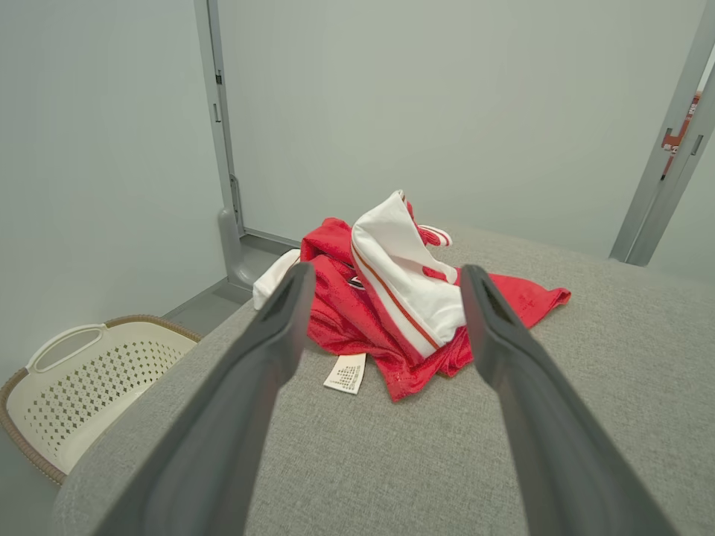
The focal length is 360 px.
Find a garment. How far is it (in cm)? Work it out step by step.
Position in the image: (386, 304)
Edge pixels: (369, 211), (398, 399)
Apparent span = √((398 - 369)² + (399 - 211)²) = 190 px
Physical span ≈ 13.4 cm
Depth = focal length × physical span / apparent span = 360 × 13.4 / 190 = 25.4 cm
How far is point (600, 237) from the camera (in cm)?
73.9
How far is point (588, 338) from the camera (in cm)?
31.5
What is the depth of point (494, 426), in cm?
24.2
